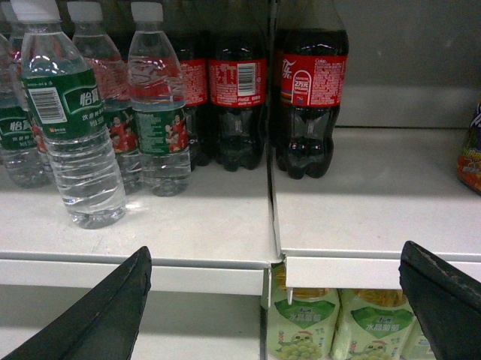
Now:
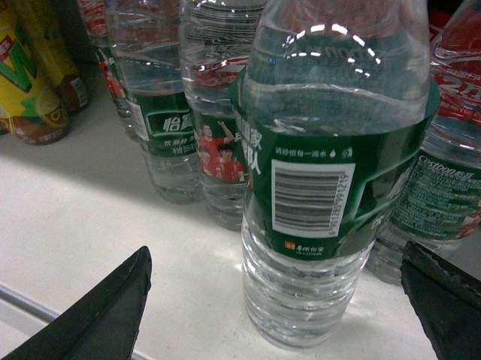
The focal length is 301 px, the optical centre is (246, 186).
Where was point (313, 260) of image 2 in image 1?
[63, 136]
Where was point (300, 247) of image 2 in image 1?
[55, 130]
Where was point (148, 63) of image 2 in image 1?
out of view
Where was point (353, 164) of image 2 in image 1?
[54, 87]
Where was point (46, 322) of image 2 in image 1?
out of view
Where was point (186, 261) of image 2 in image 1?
[34, 210]
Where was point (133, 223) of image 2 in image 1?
out of view
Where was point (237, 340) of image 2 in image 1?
[64, 232]
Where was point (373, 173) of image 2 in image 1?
[65, 91]
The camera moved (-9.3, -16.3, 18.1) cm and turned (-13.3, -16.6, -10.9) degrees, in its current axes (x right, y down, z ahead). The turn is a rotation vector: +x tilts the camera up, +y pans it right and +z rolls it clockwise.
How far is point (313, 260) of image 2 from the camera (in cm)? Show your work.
Same point in image 1: (63, 136)
Lens distortion: small
With the camera's turn undone = (63, 136) rotated by (13.3, 16.6, 10.9) degrees = (176, 45)
Disparity in y = 45 - 260 = -215 px
Pixels from centre = 45 - 186 = -141 px
Depth = (focal length * move down - pixels from centre * move ahead) / disparity = (301 * (-16.3) - (-141) * 18.1) / (-215) = (-4906.3 - (-2552.1)) / (-215) = -2354.2 / (-215) = 10.9 cm
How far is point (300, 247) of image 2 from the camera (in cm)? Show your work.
Same point in image 1: (55, 130)
Lens distortion: small
With the camera's turn undone = (55, 130) rotated by (13.3, 16.6, 10.9) degrees = (170, 39)
Disparity in y = 39 - 247 = -208 px
Pixels from centre = 39 - 186 = -147 px
Depth = (focal length * move down - pixels from centre * move ahead) / disparity = (301 * (-16.3) - (-147) * 18.1) / (-208) = (-4906.3 - (-2660.7)) / (-208) = -2245.6 / (-208) = 10.8 cm
